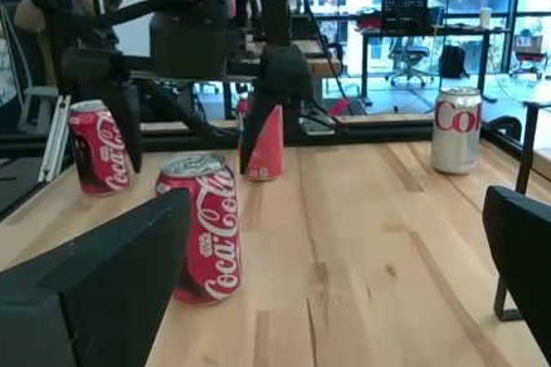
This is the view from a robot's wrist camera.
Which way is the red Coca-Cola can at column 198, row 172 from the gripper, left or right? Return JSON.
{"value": "left"}
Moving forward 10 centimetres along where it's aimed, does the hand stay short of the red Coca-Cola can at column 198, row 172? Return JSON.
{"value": true}
